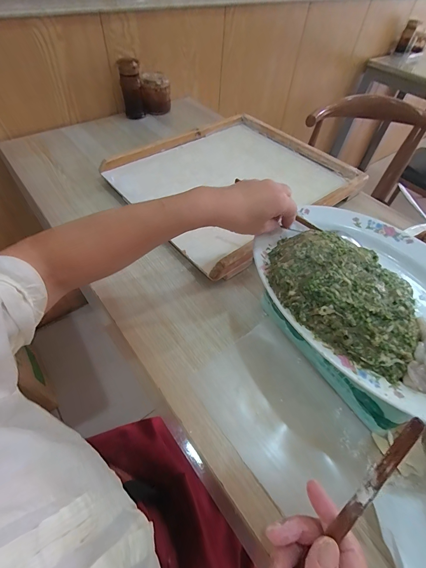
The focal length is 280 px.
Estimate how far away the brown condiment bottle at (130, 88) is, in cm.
78.2
